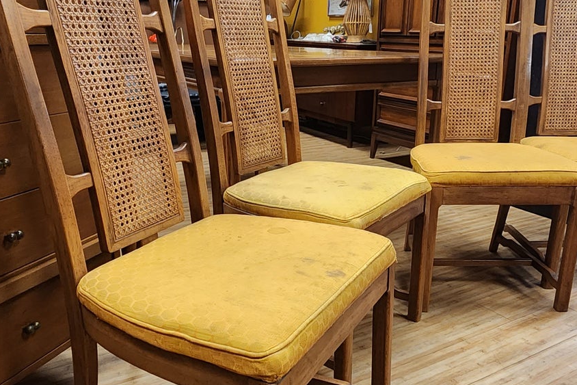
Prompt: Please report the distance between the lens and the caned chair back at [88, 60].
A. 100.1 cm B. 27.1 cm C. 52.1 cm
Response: A

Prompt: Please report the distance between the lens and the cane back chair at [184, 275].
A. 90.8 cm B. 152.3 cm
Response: A

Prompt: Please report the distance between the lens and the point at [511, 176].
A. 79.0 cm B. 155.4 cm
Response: B

